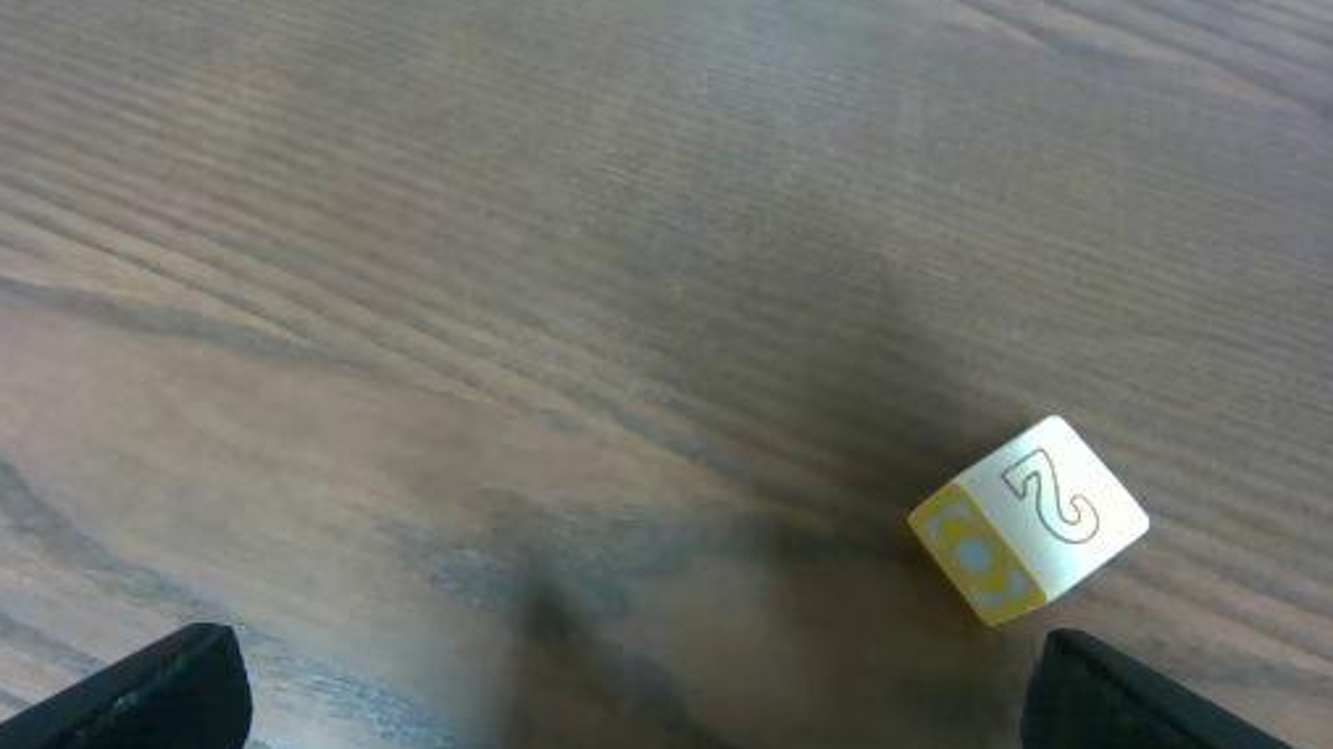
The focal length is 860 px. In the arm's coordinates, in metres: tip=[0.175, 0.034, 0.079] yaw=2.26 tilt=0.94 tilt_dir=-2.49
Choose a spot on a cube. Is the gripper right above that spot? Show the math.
Cube: at (1034, 516)
Going straight down, the gripper lands at: (597, 739)
Offset right in the picture ≈ 0.086 m
Offset up in the picture ≈ 0.040 m
Picture right, in the arm's axes = (cos(yaw), sin(yaw)) = (cos(2.26), sin(2.26)) = (-0.636, 0.772)
Picture up, in the arm's axes = (-sin(yaw), cos(yaw)) = (-0.772, -0.636)
Move = offset right * picture right + offset up * picture up = 0.086 * (-0.636, 0.772) + 0.040 * (-0.772, -0.636) = (-0.086, 0.041) m
Target = tip + move = (0.175, 0.034) + (-0.086, 0.041) = (0.089, 0.075) m
Length of the move = sqrt((-0.086)^2 + 0.041^2) = 0.095 m
Lined up (within 0.02 m)? 0.095 >= 0.02, so no
